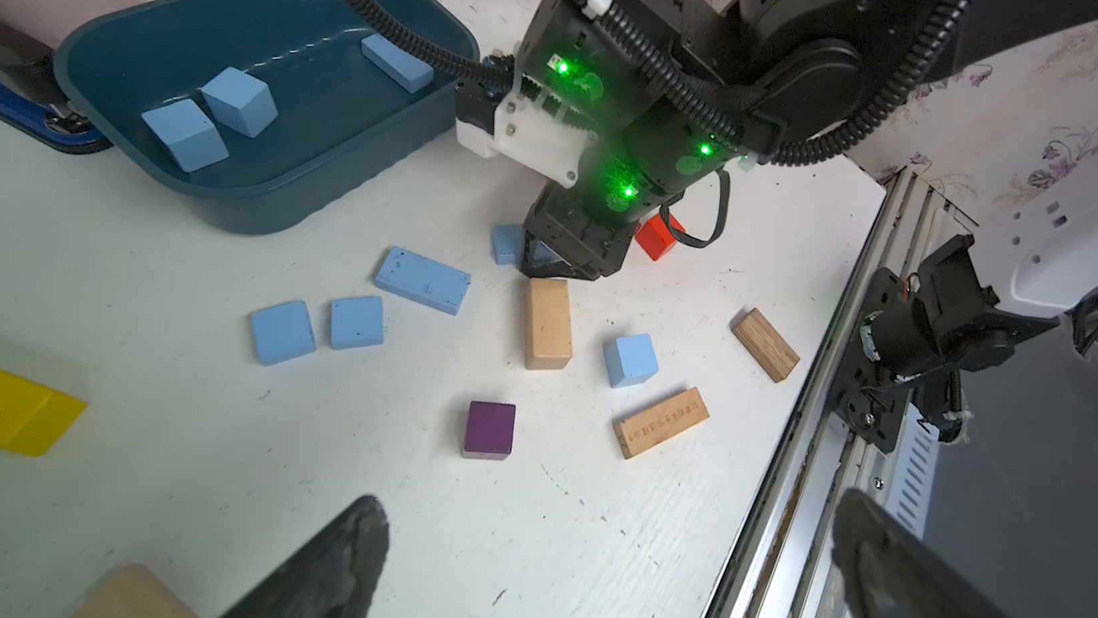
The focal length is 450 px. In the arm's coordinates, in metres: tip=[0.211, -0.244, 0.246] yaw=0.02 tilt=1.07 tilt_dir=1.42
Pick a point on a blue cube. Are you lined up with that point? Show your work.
Blue cube: at (239, 95)
Going straight down, the gripper lands at: (502, 550)
Error right in the picture ≈ -0.230 m
Error up in the picture ≈ 0.267 m
Picture right, in the arm's axes = (cos(yaw), sin(yaw)) = (cos(0.02), sin(0.02)) = (1.000, 0.020)
Picture up, in the arm's axes = (-sin(yaw), cos(yaw)) = (-0.020, 1.000)
Move = error right × picture right + error up × picture up = -0.230 × (1.000, 0.020) + 0.267 × (-0.020, 1.000) = (-0.235, 0.262) m
Goal = tip + move = (0.211, -0.244) + (-0.235, 0.262) = (-0.024, 0.018) m
Length of the move = √((-0.235)² + 0.262²) = 0.352 m
Lined up (within 0.02 m)? 0.352 ≥ 0.02, so no
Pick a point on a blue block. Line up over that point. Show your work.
Blue block: at (422, 280)
Going straight down, the gripper lands at: (502, 550)
Error right in the picture ≈ -0.081 m
Error up in the picture ≈ 0.159 m
Picture right, in the arm's axes = (cos(yaw), sin(yaw)) = (cos(0.02), sin(0.02)) = (1.000, 0.020)
Picture up, in the arm's axes = (-sin(yaw), cos(yaw)) = (-0.020, 1.000)
Move = error right × picture right + error up × picture up = -0.081 × (1.000, 0.020) + 0.159 × (-0.020, 1.000) = (-0.084, 0.157) m
Goal = tip + move = (0.211, -0.244) + (-0.084, 0.157) = (0.127, -0.087) m
Length of the move = √((-0.084)² + 0.157²) = 0.178 m
Lined up before moving (within 0.02 m)? 0.178 ≥ 0.02, so no
